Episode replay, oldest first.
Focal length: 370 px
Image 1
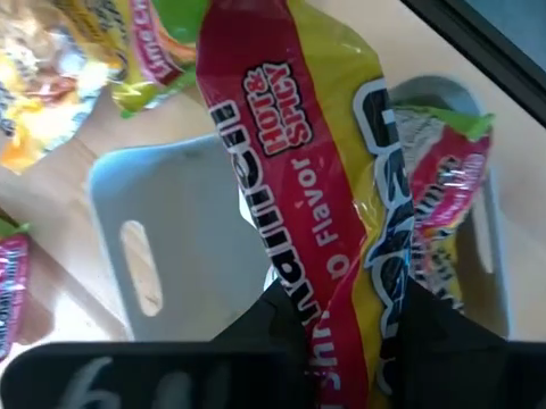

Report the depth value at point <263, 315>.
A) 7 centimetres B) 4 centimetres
A
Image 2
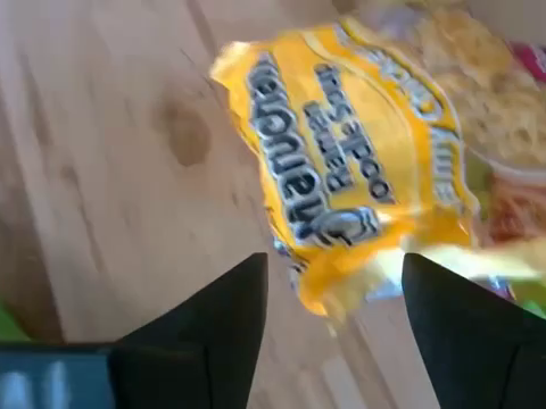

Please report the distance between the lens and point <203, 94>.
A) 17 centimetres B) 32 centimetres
A
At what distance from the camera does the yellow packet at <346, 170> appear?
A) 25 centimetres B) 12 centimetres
B
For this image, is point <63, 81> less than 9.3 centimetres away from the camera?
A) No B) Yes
A
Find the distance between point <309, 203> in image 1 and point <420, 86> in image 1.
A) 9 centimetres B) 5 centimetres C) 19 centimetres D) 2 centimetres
C
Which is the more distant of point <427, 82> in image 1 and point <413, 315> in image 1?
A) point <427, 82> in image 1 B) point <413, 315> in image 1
A
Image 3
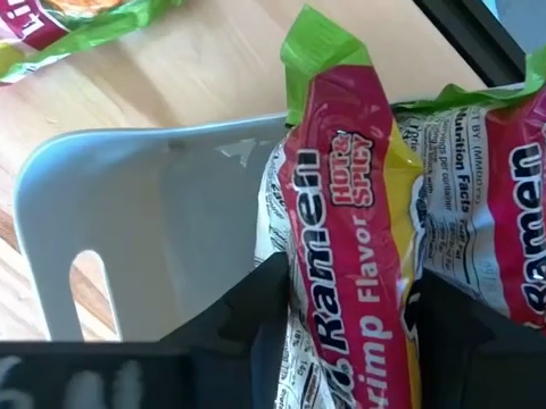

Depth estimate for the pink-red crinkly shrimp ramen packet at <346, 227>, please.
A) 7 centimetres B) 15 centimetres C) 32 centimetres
A
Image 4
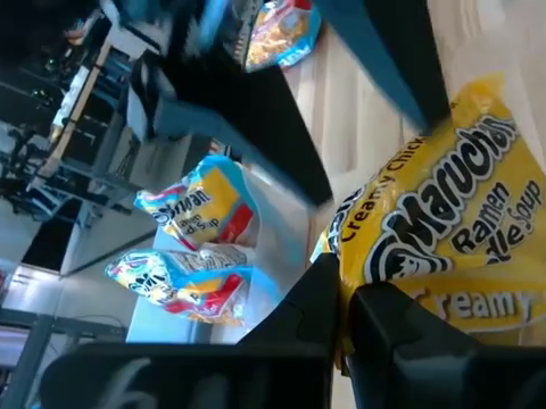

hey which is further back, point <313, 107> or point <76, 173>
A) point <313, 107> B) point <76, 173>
B
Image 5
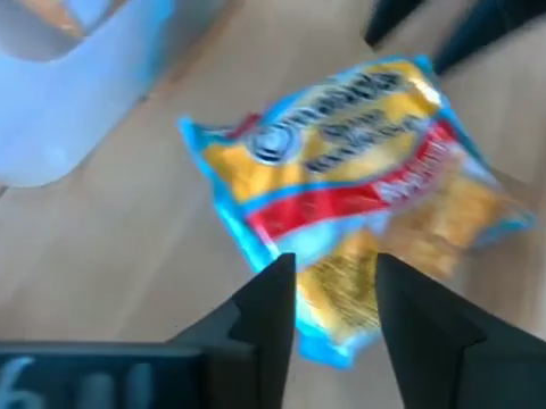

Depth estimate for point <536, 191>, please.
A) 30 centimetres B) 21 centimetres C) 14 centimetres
B
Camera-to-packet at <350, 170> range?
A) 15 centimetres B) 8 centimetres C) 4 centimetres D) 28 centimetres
A
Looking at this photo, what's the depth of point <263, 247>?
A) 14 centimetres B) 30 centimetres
A
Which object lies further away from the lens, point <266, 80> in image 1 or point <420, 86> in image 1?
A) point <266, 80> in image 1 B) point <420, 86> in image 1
B
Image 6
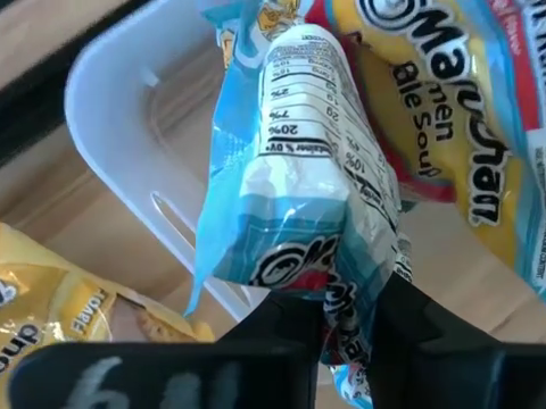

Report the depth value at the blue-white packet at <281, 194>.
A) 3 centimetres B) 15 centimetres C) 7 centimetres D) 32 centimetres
C
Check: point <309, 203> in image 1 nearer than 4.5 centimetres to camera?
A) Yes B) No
B
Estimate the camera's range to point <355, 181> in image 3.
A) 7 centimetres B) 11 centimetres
A
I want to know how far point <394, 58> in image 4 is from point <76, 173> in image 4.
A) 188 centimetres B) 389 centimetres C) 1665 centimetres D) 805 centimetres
B
